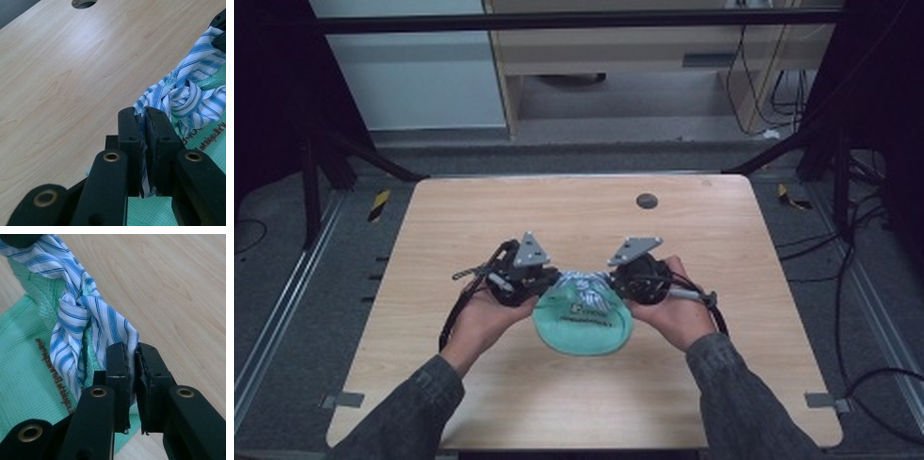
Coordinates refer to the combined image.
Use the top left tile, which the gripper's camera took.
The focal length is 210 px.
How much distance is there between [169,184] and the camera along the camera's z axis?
0.078m

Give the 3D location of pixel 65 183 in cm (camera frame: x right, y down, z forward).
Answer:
(-4.9, 7.3, 21.3)

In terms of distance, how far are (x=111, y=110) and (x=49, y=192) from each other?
0.192m

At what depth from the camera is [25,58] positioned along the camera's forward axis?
320mm

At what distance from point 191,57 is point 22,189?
206 millimetres

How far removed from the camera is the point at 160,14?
323 mm

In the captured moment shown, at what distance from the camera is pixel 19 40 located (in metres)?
0.346

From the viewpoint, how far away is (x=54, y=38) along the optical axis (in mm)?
333

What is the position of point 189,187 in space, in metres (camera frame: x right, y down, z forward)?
(0.022, 0.022, 0.059)

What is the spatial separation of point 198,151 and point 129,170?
0.087 feet

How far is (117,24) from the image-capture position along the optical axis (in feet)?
1.069

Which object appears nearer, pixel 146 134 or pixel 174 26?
pixel 146 134

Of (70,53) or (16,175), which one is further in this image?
(70,53)

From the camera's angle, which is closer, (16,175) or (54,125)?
(16,175)

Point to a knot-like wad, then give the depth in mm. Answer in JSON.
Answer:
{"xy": [187, 96], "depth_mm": 128}

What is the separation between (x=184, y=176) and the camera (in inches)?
2.47

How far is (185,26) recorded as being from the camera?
30.1 centimetres

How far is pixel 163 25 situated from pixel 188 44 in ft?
0.179
